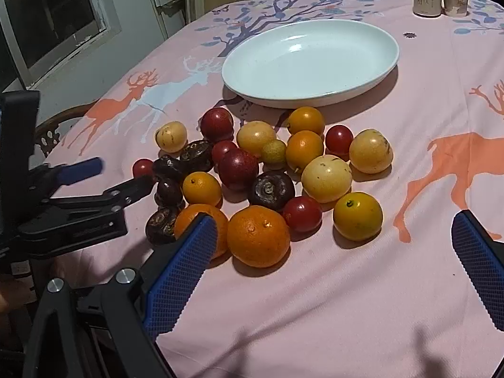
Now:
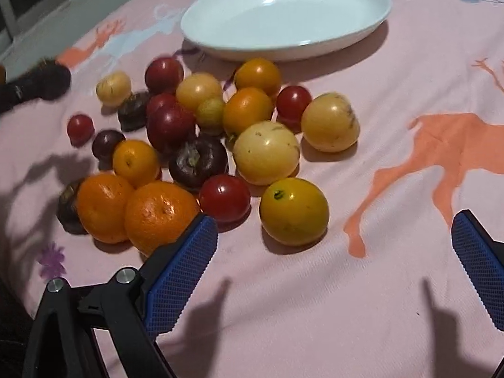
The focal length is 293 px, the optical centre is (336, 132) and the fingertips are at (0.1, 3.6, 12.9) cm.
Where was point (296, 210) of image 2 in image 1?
[363, 213]
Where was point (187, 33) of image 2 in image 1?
[231, 86]
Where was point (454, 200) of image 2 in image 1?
[467, 197]
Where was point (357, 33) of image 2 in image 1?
[377, 78]
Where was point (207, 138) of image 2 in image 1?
[274, 172]
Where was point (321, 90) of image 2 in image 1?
[358, 127]
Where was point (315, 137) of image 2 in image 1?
[362, 163]
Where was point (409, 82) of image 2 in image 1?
[423, 114]
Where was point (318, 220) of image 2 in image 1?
[378, 218]
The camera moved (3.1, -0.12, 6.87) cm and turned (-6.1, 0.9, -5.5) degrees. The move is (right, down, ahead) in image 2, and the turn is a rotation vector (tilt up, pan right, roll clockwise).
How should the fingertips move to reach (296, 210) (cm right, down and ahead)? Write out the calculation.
In image 1: (363, 213)
Lens distortion: small
With the camera's turn undone = (363, 213) rotated by (6.1, -0.9, 5.5) degrees = (352, 182)
Disparity in x = 352 - 296 = 56 px
Pixels from centre = 352 - 336 = 16 px
Depth = (focal length * move right - pixels from centre * move ahead) / disparity = (293 * 3.1 - 16 * 6.87) / 56 = (908.3 - 109.92) / 56 = 798.38 / 56 = 14.3 cm
Right of the camera = (x - centre x) * depth / focal length = (296 - 336) * 14.3 / 293 = -2.0 cm
Down from the camera = (y - centre y) * depth / focal length = (210 - 132) * 14.3 / 293 = 3.8 cm
From the fingertips = (right, down, depth) - fingertips = (-2.0, 3.8, 14.3) - (0.1, 3.6, 12.9) = (-2.1, 0.2, 1.4) cm
Would closing now pinch that exact spot? maybe
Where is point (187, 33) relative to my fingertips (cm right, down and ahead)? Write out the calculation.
In image 1: (231, 86)
Lens distortion: too large to triangulate
Depth: about 27.2 cm
Right of the camera: about -16.0 cm
Down from the camera: about -10.6 cm
From the fingertips = (right, down, depth) - fingertips = (-16.0, -10.6, 27.2) - (0.1, 3.6, 12.9) = (-16.1, -14.2, 14.3) cm
Would closing now pinch that exact spot? no
